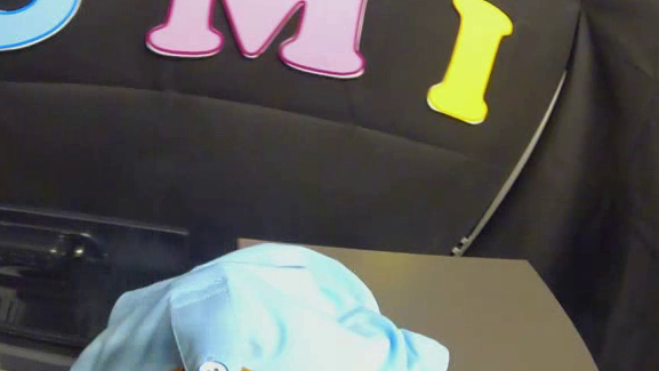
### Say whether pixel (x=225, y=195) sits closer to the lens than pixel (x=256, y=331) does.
No.

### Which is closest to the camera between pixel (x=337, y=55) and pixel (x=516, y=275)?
pixel (x=516, y=275)

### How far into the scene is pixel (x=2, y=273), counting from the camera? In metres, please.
0.249

